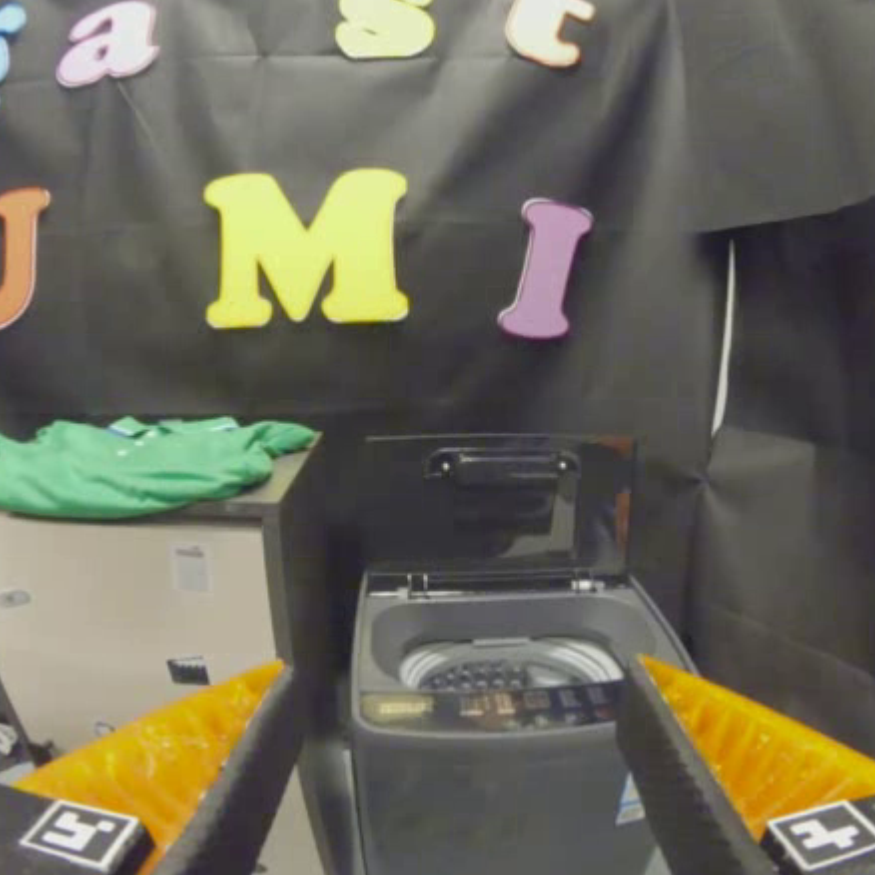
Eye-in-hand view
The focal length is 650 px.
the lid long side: 36 centimeters.
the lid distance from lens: 83 centimeters.
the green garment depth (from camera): 55 centimeters.
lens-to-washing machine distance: 82 centimeters.
